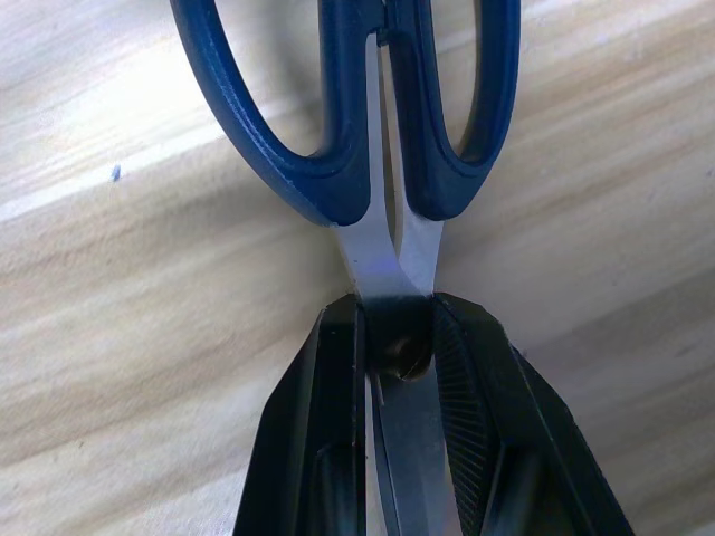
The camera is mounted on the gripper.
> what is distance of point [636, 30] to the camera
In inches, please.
4.6 in
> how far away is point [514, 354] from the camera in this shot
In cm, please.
7.3 cm
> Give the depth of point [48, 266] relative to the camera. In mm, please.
109 mm
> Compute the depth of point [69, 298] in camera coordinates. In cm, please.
10.9 cm
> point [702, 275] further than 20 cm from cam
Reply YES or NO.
NO
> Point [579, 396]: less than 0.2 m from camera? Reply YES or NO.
YES
